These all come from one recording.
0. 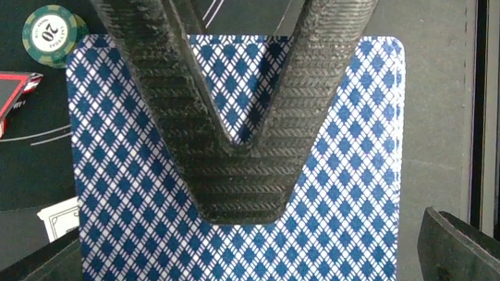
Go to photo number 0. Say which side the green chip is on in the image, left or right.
left
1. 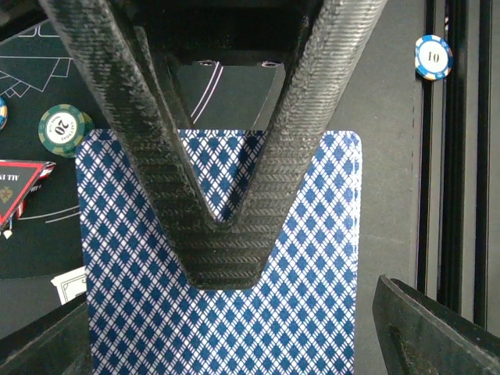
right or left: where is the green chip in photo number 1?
left
